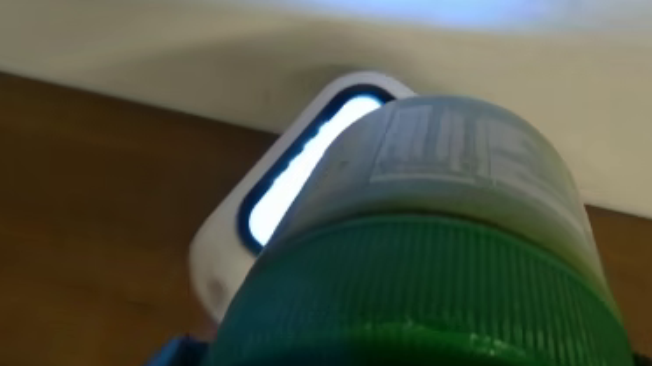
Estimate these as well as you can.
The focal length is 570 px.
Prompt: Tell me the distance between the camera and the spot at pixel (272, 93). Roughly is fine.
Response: It's 0.31 m away.

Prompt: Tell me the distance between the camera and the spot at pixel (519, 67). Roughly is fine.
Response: It's 0.24 m away.

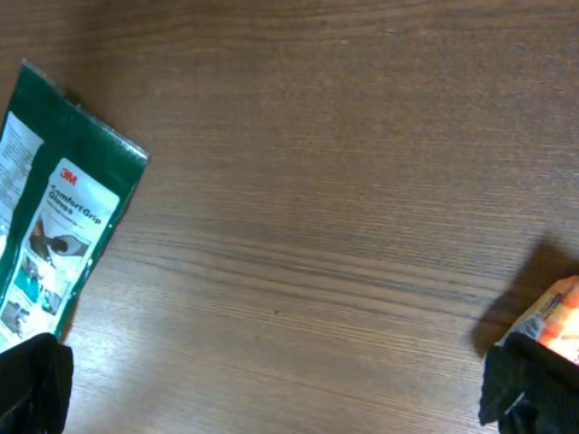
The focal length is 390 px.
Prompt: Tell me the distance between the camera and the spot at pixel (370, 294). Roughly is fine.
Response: It's 0.26 m away.

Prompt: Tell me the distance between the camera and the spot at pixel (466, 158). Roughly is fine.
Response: It's 0.23 m away.

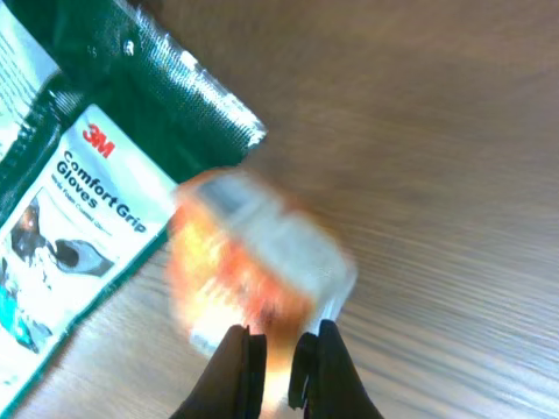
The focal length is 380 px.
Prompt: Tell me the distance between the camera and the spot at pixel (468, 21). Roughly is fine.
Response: It's 0.13 m away.

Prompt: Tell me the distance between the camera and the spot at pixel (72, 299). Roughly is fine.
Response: It's 0.19 m away.

